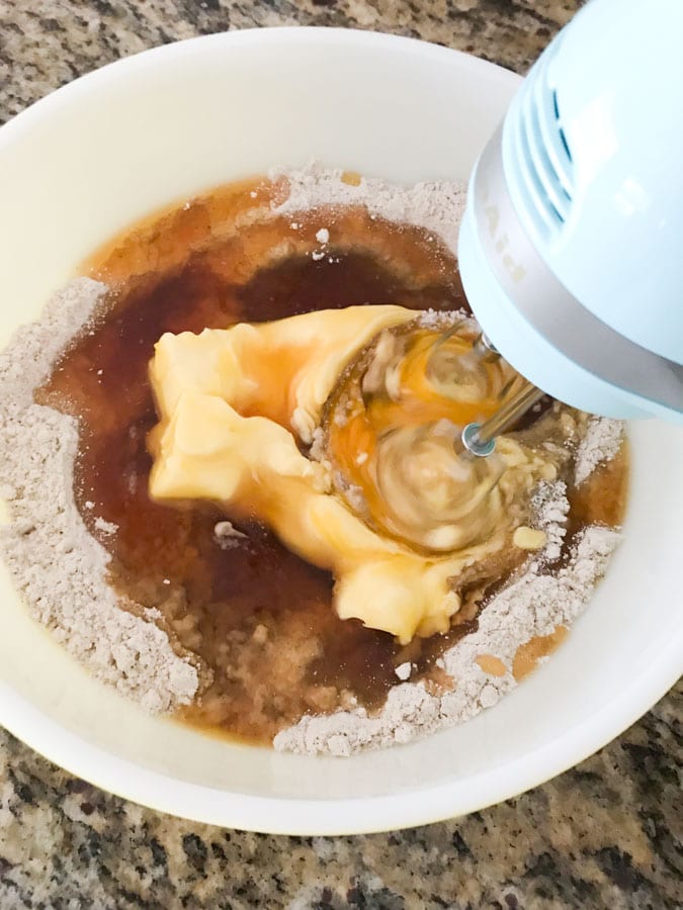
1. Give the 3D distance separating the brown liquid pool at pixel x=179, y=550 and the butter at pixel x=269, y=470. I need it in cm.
approx 4.4 centimeters
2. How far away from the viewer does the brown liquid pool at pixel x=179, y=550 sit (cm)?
It's roughly 47.0 centimeters from the lens.
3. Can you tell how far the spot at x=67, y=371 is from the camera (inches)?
Approximately 19.2 inches.
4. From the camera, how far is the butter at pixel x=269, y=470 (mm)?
It's 463 millimeters away.
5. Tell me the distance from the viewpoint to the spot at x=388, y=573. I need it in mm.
Maybe 456 millimeters.
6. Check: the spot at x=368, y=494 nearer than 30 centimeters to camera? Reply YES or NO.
NO
